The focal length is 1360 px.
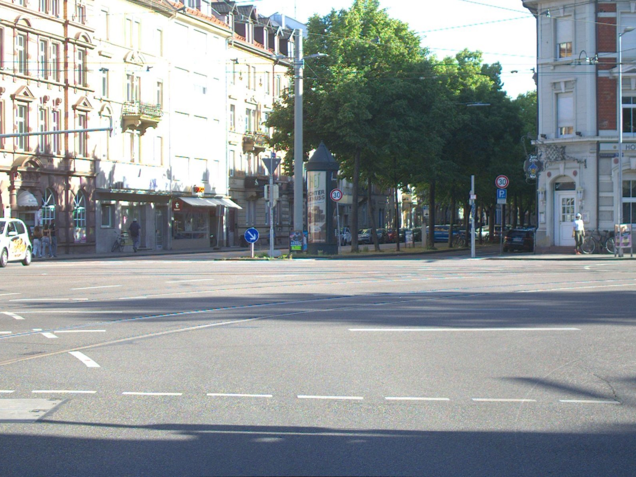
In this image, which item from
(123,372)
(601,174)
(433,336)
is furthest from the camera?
(601,174)

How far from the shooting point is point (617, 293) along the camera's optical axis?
24321mm

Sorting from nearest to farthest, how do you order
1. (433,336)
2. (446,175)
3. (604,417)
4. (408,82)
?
(604,417), (433,336), (408,82), (446,175)

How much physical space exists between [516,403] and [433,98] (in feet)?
194

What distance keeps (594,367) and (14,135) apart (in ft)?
156

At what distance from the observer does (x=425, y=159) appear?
3071 inches

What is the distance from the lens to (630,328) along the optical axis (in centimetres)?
1774

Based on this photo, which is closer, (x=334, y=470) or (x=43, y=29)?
(x=334, y=470)

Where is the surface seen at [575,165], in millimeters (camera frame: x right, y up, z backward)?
(11061, 3093, -58702)

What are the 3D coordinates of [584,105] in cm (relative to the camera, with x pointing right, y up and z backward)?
(1144, 569, -5875)

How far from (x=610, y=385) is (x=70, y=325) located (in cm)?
769

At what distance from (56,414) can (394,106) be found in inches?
2373

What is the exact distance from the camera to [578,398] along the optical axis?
11.3 metres

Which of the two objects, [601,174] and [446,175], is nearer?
[601,174]

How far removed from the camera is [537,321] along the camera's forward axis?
731 inches

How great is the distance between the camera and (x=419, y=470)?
8.02 m

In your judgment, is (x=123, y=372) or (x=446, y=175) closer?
(x=123, y=372)

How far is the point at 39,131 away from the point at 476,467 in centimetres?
5163

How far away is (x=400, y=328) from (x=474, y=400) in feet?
20.3

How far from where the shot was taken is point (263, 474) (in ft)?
25.8

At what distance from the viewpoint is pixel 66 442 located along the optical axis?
8.66 metres

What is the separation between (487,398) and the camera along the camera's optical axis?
11.2 meters

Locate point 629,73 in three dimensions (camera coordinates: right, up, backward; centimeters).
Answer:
(1307, 688, -5741)
